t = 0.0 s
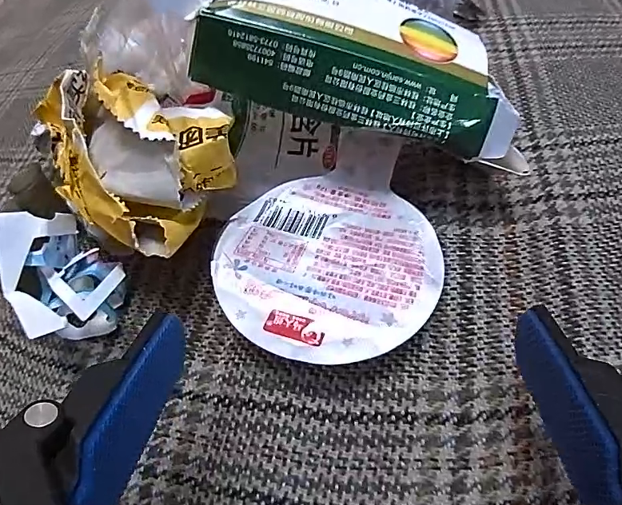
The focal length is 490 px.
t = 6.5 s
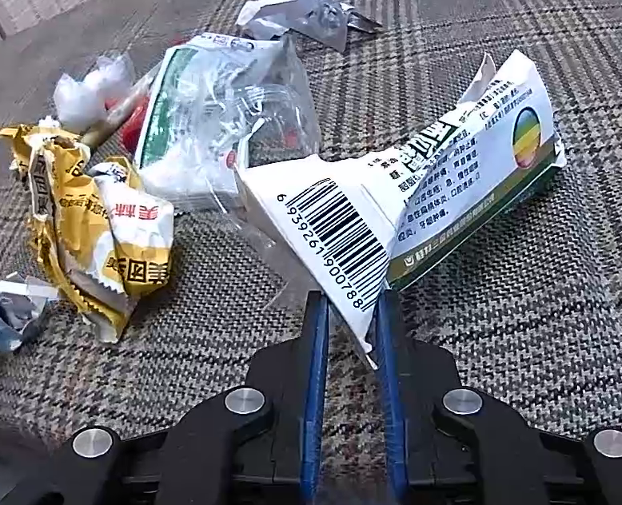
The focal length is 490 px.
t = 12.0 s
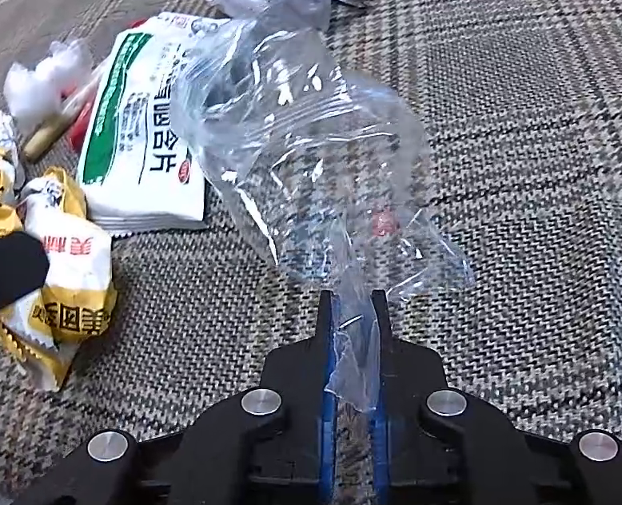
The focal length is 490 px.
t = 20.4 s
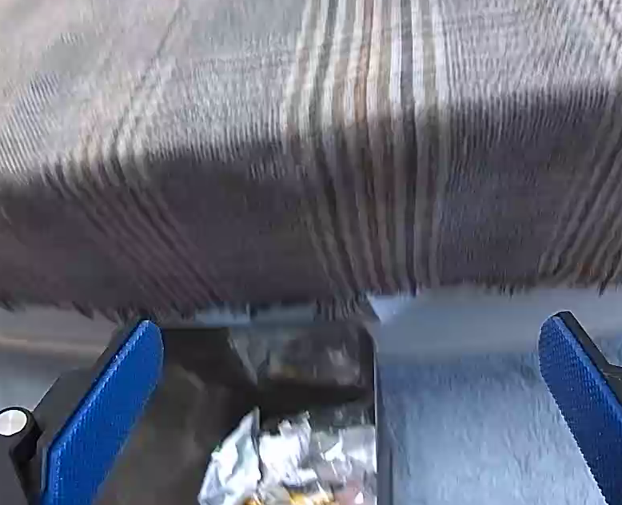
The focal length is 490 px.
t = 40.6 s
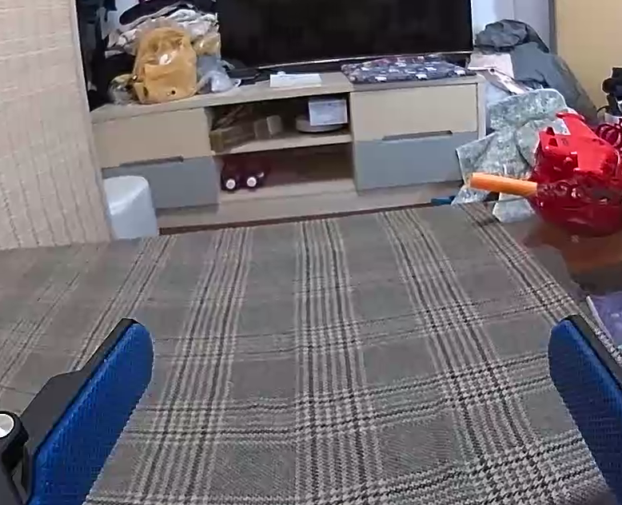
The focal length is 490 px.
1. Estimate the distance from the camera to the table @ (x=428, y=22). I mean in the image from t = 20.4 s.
The estimated depth of the table @ (x=428, y=22) from the camera is 177 millimetres.
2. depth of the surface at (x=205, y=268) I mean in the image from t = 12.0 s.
The camera's distance to the surface at (x=205, y=268) comes out to 180 millimetres.
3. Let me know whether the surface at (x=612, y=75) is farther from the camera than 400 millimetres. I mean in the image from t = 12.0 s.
no
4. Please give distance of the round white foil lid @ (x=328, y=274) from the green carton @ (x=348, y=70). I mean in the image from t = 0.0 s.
Going straight from the round white foil lid @ (x=328, y=274) to the green carton @ (x=348, y=70) covers 61 millimetres.
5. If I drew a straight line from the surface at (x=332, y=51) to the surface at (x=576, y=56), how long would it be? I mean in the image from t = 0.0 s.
The actual distance between the surface at (x=332, y=51) and the surface at (x=576, y=56) is close to 156 millimetres.
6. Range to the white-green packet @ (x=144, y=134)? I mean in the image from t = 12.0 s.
From the lens, the white-green packet @ (x=144, y=134) is about 194 millimetres away.
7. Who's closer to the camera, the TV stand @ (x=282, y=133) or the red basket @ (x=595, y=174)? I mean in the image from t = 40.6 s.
The TV stand @ (x=282, y=133) and the red basket @ (x=595, y=174) differ in depth, and the closer of them is the red basket.
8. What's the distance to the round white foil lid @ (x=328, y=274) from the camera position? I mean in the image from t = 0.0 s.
The camera sees the round white foil lid @ (x=328, y=274) at a depth of 145 millimetres.
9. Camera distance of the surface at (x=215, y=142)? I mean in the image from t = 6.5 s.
The surface at (x=215, y=142) is at a depth of 233 millimetres.
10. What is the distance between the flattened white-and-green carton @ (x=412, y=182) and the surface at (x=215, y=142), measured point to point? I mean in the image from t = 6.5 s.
The distance separating the flattened white-and-green carton @ (x=412, y=182) and the surface at (x=215, y=142) is roughly 128 millimetres.
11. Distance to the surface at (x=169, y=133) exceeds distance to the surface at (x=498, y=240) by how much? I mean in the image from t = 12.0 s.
The camera's distance to the surface at (x=169, y=133) is greater than its distance to the surface at (x=498, y=240) by 41 millimetres.
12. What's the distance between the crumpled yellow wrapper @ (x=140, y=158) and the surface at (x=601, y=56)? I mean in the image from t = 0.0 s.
The surface at (x=601, y=56) lies at a distance from the crumpled yellow wrapper @ (x=140, y=158) of about 226 millimetres.
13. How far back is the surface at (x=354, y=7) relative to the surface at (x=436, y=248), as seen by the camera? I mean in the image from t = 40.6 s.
The front-to-back separation from the surface at (x=436, y=248) back to the surface at (x=354, y=7) is 1200 millimetres.
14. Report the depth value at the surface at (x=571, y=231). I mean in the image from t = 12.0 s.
The camera's distance to the surface at (x=571, y=231) comes out to 144 millimetres.
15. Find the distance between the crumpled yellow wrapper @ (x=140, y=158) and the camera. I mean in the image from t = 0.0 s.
The range from the camera to the crumpled yellow wrapper @ (x=140, y=158) is 139 millimetres.
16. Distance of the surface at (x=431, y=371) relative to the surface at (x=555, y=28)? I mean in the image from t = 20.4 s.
The Euclidean distance from the surface at (x=555, y=28) to the surface at (x=431, y=371) measures 400 millimetres.
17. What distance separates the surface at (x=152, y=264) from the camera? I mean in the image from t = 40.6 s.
The range from the camera to the surface at (x=152, y=264) is 655 millimetres.
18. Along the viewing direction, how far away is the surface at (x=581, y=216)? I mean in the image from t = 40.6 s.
In camera coordinates, the surface at (x=581, y=216) has a depth of 564 millimetres.
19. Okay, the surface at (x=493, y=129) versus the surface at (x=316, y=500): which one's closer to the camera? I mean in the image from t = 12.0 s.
Of the surface at (x=493, y=129) and the surface at (x=316, y=500), the lower depth value goes to the surface at (x=316, y=500).
